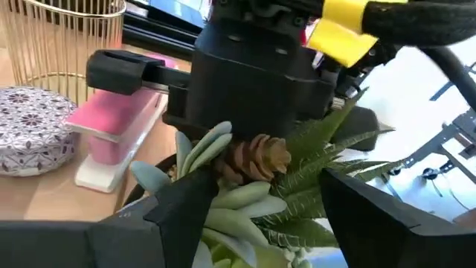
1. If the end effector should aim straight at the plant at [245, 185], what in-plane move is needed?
8 millimetres left, 1 millimetre down
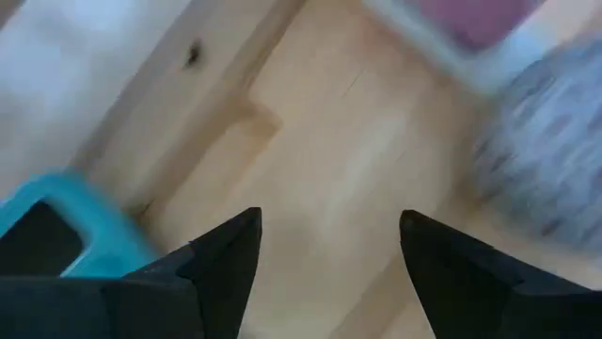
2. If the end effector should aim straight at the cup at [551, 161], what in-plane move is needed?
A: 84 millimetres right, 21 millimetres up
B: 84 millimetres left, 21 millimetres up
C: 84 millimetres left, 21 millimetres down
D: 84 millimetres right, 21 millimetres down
A
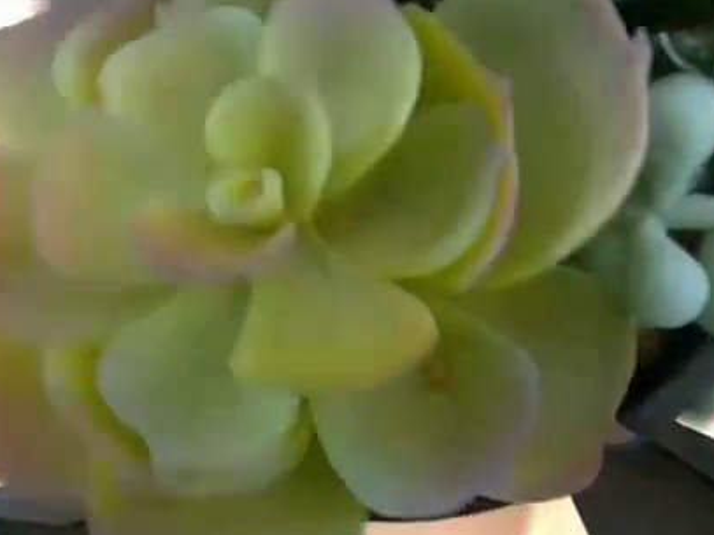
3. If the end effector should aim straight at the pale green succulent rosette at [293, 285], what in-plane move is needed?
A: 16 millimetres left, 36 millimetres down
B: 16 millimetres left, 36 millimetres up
B
